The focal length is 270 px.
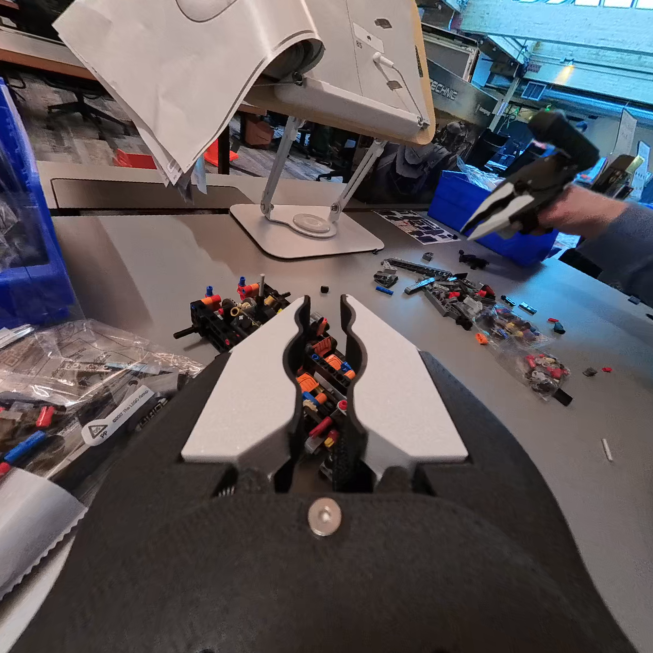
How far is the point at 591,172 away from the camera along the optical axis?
2.316m

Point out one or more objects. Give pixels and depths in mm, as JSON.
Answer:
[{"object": "blue bin", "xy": [28, 282], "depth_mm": 164}, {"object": "black lego assembly", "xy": [240, 318], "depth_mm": 215}, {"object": "grey table", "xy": [159, 254], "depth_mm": 301}]

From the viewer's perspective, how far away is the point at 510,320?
36.8cm

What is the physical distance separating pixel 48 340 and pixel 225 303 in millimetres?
112

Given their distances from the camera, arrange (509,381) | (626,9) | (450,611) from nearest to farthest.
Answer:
(450,611), (509,381), (626,9)

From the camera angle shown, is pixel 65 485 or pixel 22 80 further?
pixel 22 80

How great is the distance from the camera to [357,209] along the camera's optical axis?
0.600 metres

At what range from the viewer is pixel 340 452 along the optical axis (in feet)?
0.556

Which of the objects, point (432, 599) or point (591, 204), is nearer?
point (432, 599)

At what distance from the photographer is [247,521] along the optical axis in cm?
4.8

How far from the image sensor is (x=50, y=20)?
2135 millimetres

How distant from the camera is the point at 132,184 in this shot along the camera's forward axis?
40.8cm

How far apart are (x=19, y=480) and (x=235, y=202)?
0.437 meters

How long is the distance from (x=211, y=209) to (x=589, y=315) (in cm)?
66.6

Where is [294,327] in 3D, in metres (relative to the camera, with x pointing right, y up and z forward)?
(-0.013, 0.000, 0.106)

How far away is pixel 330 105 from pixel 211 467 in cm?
35.6

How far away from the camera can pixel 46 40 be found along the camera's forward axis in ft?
4.204

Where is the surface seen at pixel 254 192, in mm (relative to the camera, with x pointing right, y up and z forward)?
(-136, 252, 515)
